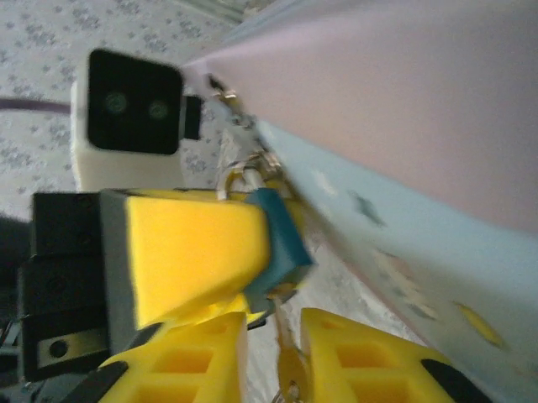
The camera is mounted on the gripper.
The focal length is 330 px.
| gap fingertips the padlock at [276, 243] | 31 mm |
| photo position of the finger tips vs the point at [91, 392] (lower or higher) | higher |
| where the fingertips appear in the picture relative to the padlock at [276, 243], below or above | below |
